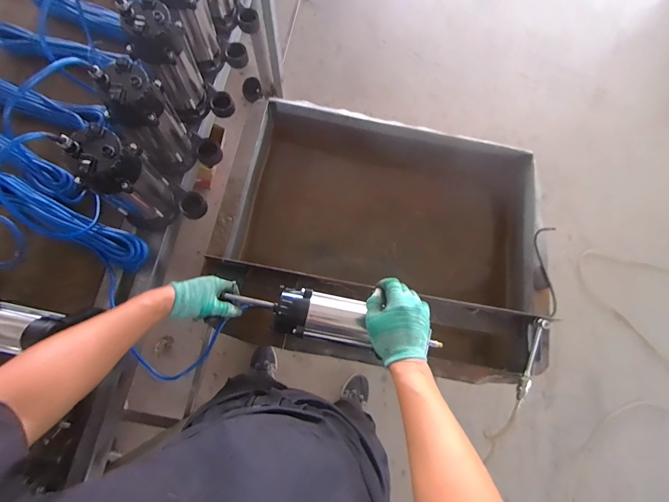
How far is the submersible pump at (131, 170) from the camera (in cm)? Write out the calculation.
Opposite edges: (79, 130), (194, 219)
Physical size ≈ 27.7 cm
Size in the image = √((194 - 79)² + (219 - 130)²) = 145 px
Focal length ≈ 330 px
Depth = focal length · physical size / size in the image = 330 · 27.7 / 145 = 63.0 cm
